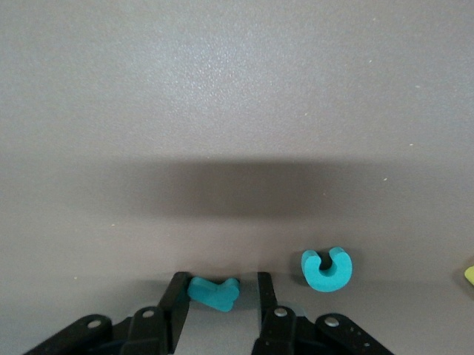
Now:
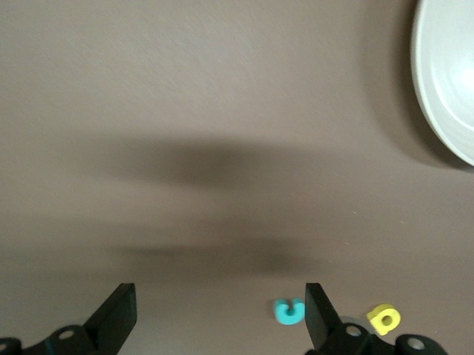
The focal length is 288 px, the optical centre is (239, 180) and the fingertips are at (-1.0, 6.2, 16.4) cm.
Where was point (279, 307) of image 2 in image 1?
[308, 263]
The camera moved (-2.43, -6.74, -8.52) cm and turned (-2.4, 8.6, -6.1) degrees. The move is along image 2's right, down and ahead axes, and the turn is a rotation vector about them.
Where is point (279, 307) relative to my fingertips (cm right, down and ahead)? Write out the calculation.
In image 1: (308, 263)
Lens distortion: small
Corrected for the turn = (308, 263) rotated by (2.4, -8.6, 6.1) degrees = (255, 253)
Shift in y = 253 - 307 = -54 px
Pixels from centre = 253 - 180 = 73 px
Depth = (focal length * move down - pixels from centre * move ahead) / shift = (288 * (-6.74) - 73 * (-8.52)) / (-54) = (-1941.12 - (-621.96)) / (-54) = -1319.16 / (-54) = 24.4 cm
Right of the camera = (x - centre x) * depth / focal length = (279 - 239) * 24.4 / 288 = 3.4 cm
Down from the camera = (y - centre y) * depth / focal length = (307 - 180) * 24.4 / 288 = 10.8 cm
From the fingertips = (right, down, depth) - fingertips = (3.4, 10.8, 24.4) - (-1.0, 6.2, 16.4) = (4.4, 4.6, 8.0) cm
Between the fingers? no
